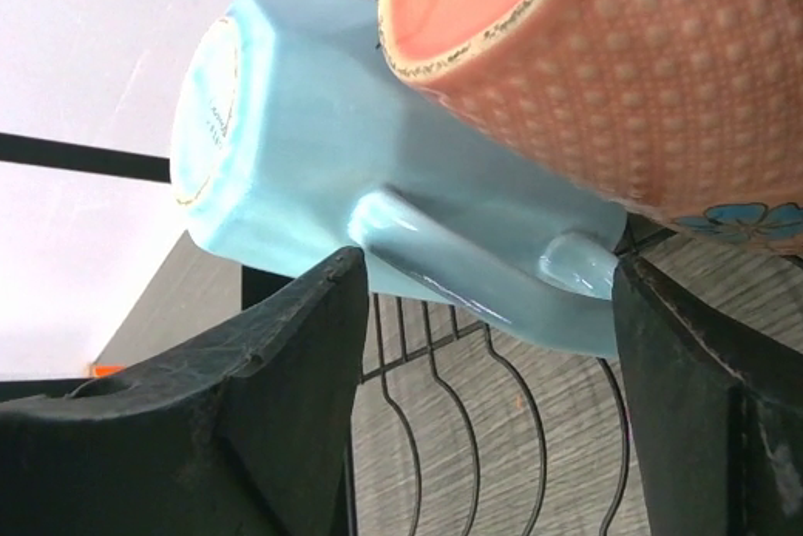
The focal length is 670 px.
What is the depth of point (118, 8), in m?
0.441
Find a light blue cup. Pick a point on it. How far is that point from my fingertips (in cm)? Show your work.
Where the fingertips would meet: pixel (488, 270), depth ≈ 14.9 cm
Light blue cup: pixel (325, 164), depth ≈ 14.3 cm
Ahead = object depth − fingertip depth = 14.3 − 14.9 = -0.6 cm
Right of the fingertips ≈ -3.5 cm
Down from the fingertips ≈ -2.3 cm
Total distance = √(ahead² + right² + down²) = √((-0.6)² + (-3.5)² + (-2.3)²) = 4.2 cm
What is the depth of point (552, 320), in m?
0.149
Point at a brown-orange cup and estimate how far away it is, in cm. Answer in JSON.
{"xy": [616, 22], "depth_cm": 8.9}
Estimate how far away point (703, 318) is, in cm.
10.2
